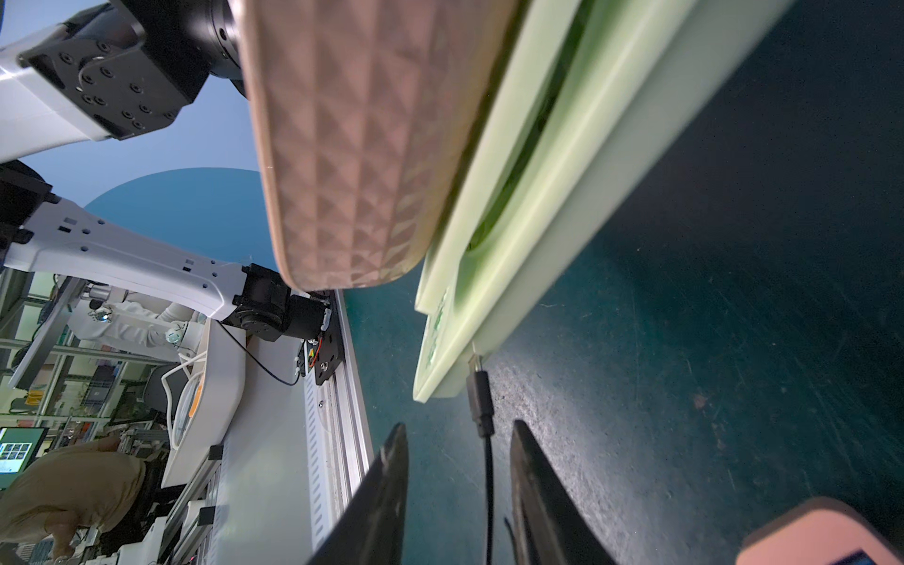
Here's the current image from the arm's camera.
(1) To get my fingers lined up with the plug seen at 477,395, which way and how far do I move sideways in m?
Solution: right: 0.007m
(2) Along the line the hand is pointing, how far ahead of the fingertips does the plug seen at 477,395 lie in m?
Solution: 0.007m
